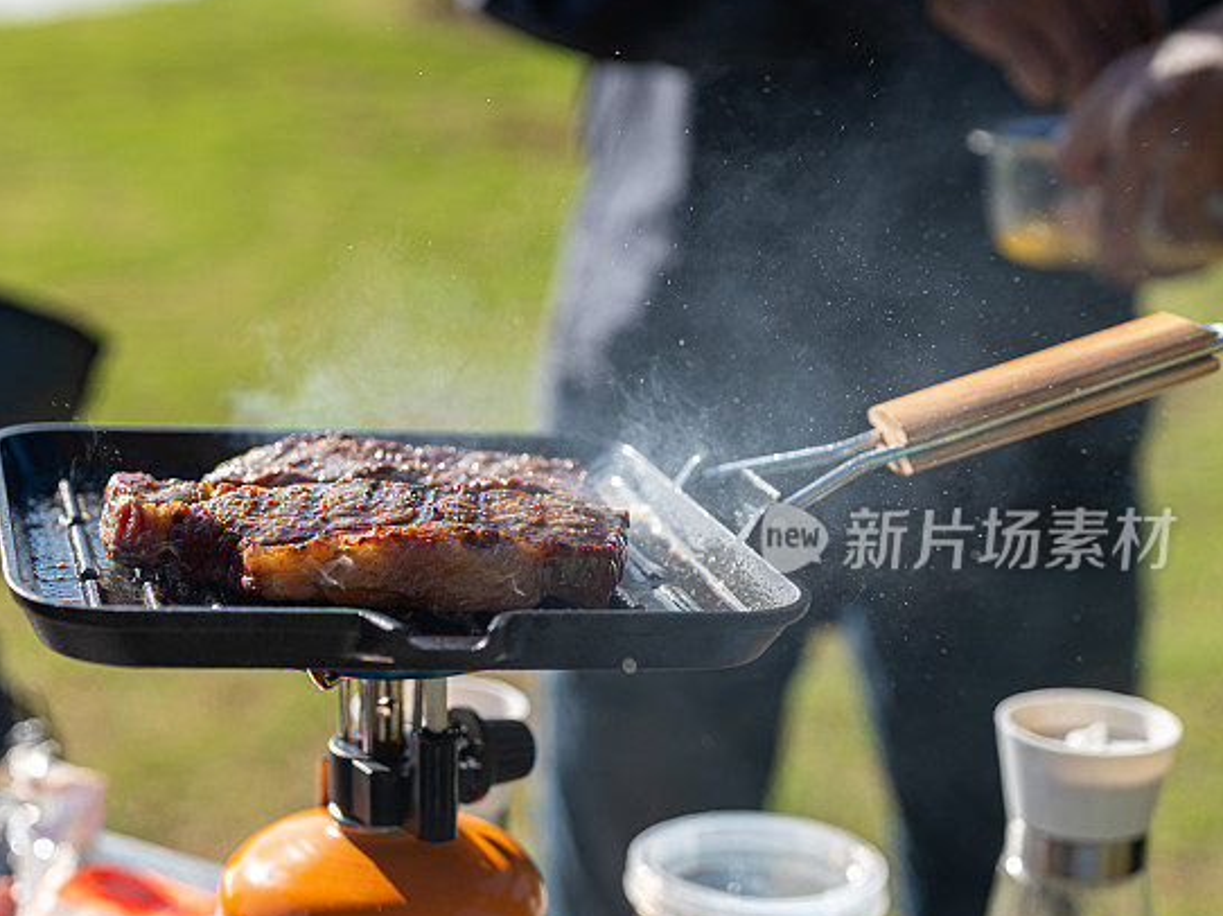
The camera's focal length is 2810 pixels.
Which is at less depth: the steak on grill pan at (373, 526) or the glass jar lid at (757, 878)? The steak on grill pan
How far back from the lens is the cast iron grill pan at (215, 628) (cm)? About 80.9 centimeters
How long is the steak on grill pan at (373, 526), as best you can tell (cm)? About 16.3 centimeters
At what distance from the camera does the glass spice grinder at (1072, 887) appear (cm)? About 101.9 centimeters
